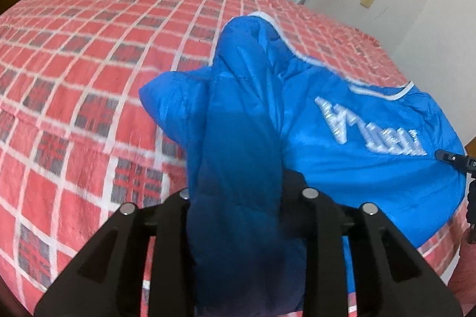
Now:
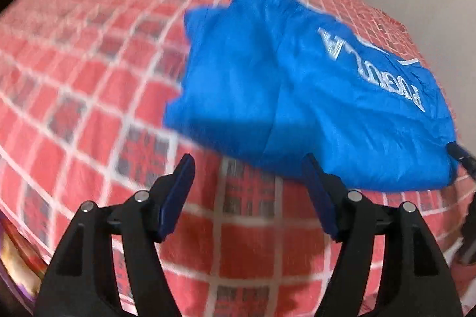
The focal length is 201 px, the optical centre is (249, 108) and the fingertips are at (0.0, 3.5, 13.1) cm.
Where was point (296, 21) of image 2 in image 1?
[296, 90]
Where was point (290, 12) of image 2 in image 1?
[284, 71]
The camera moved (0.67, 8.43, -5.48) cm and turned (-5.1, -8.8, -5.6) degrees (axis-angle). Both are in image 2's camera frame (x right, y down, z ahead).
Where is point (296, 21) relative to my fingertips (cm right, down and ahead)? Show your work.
In image 1: (296, 90)
Lens distortion: too large to triangulate
Estimated depth: about 22.1 cm
Right of the camera: about 5.7 cm
Down from the camera: about -10.6 cm
Offset = (right, down, depth) - fingertips = (5.7, -10.6, 22.1) - (0.0, 3.5, 13.1) = (5.7, -14.1, 9.0) cm
If I closed now, would that point be between the fingertips? no
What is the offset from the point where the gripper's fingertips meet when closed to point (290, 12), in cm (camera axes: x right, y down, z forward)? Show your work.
In image 1: (284, 71)
Lens distortion: too large to triangulate
Estimated depth: about 22.9 cm
Right of the camera: about 5.2 cm
Down from the camera: about -12.2 cm
Offset = (right, down, depth) - fingertips = (5.2, -12.2, 22.9) - (0.0, 3.5, 13.1) = (5.2, -15.7, 9.8) cm
If I closed now, would that point be between the fingertips? no
